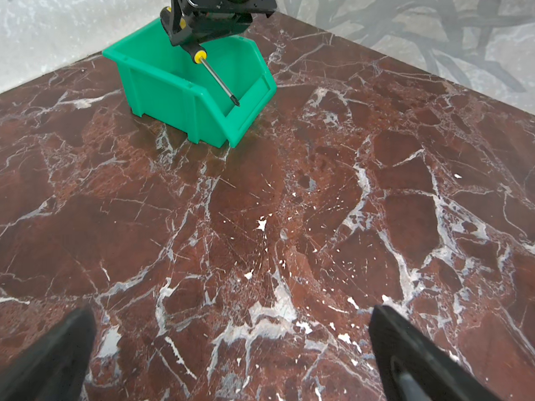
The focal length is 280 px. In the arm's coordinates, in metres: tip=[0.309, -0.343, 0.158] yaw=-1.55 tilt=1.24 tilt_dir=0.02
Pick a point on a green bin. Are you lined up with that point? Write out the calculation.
Green bin: at (171, 86)
Going straight down, the gripper lands at: (227, 394)
Error right in the image ~ -0.064 m
Error up in the image ~ 0.242 m
Image right, in the arm's axes = (cos(yaw), sin(yaw)) = (cos(-1.55), sin(-1.55)) = (0.021, -1.000)
Image up, in the arm's axes = (-sin(yaw), cos(yaw)) = (1.000, 0.021)
Move = error right * image right + error up * image up = -0.064 * (0.021, -1.000) + 0.242 * (1.000, 0.021) = (0.241, 0.069) m
Target = tip + move = (0.309, -0.343) + (0.241, 0.069) = (0.550, -0.274) m
Length of the move = sqrt(0.241**2 + 0.069**2) = 0.251 m
Lined up (within 0.02 m)? 0.251 >= 0.02, so no
